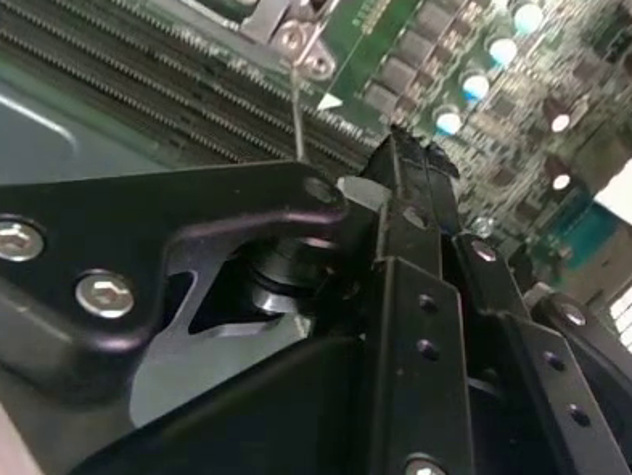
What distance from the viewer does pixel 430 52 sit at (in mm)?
192

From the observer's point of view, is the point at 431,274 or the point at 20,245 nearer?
the point at 20,245

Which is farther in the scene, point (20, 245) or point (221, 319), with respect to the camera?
point (221, 319)

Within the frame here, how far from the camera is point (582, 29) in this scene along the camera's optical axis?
0.619 feet

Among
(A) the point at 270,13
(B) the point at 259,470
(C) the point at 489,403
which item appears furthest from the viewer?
(A) the point at 270,13

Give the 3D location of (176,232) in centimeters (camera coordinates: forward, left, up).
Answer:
(8.5, 1.8, 0.1)

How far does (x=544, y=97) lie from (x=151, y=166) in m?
0.14

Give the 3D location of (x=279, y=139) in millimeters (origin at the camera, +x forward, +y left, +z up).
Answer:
(221, 13, 34)

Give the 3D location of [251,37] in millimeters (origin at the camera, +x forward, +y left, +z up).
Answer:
(198, 20, 62)

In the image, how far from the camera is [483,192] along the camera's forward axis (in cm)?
22.5

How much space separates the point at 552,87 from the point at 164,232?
0.16 metres

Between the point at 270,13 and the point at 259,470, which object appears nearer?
the point at 259,470

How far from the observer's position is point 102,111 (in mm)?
223

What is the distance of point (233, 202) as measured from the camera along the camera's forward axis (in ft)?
0.32

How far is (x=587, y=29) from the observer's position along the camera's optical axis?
0.618ft

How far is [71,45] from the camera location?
0.689 feet

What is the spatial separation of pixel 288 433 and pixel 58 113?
187mm

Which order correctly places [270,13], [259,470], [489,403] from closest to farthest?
[259,470] → [489,403] → [270,13]

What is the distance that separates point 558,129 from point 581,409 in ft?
0.44

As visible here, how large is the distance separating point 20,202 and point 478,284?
0.235 ft

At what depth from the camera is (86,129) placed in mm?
227

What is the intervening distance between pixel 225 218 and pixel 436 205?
56 millimetres

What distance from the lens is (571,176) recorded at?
0.21 metres
